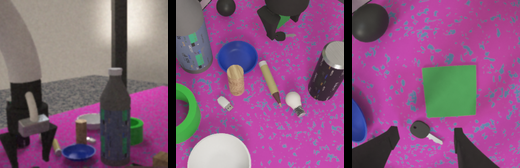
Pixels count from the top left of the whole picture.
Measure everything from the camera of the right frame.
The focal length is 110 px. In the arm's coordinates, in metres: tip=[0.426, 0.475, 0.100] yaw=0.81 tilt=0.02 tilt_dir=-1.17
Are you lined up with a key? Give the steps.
Key: at (423, 131)
Where the gripper would land: (427, 127)
Offset right in the image: about -0.005 m
Offset up in the image: about -0.006 m
Image right, in the arm's axes = (cos(yaw), sin(yaw)) = (cos(0.81), sin(0.81)) = (0.689, 0.724)
Image up, in the arm's axes = (-sin(yaw), cos(yaw)) = (-0.724, 0.689)
Move = offset right * image right + offset up * image up = -0.005 * (0.689, 0.724) + (-0.006) * (-0.724, 0.689) = (0.001, -0.008) m
New position = tip + move = (0.426, 0.475) + (0.001, -0.008) = (0.427, 0.467) m
Distance to move = sqrt(0.001^2 + (-0.008)^2) = 0.008 m
Lined up (within 0.02 m)? 0.008 < 0.02, so yes
